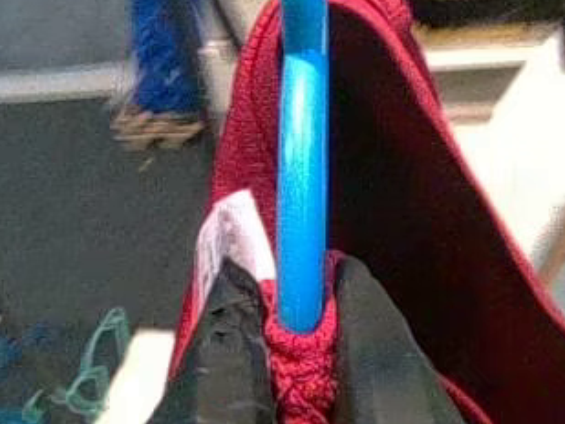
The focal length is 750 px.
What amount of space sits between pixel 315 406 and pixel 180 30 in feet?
1.882

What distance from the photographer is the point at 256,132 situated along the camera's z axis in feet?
0.368

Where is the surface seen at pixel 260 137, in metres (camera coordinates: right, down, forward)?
(-0.004, -0.011, 0.112)

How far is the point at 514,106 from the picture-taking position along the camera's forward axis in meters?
1.057

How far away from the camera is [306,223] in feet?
0.292

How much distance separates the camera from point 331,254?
9.8cm

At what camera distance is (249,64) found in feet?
0.365

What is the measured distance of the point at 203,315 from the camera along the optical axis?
8.2cm

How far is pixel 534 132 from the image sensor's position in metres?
1.003

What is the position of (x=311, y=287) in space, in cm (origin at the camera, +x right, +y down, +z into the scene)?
(0.3, 0.9, 8.7)

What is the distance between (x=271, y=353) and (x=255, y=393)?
1.1 centimetres

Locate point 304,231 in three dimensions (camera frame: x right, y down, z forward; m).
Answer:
(0.002, 0.002, 0.089)

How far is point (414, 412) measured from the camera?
0.231 feet

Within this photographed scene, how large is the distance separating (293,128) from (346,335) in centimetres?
2.7

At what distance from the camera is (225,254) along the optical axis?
0.332 ft
